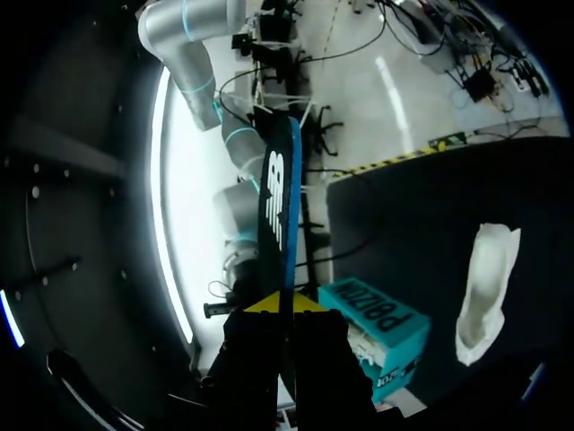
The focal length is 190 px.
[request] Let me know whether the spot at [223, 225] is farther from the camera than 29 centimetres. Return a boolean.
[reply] true
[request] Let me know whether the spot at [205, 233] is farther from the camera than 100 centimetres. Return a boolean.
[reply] true
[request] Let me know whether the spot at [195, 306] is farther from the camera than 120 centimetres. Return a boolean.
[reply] true
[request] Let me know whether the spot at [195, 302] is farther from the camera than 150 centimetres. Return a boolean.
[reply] true
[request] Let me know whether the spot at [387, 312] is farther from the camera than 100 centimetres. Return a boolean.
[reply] false
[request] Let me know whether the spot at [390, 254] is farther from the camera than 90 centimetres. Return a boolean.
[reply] false
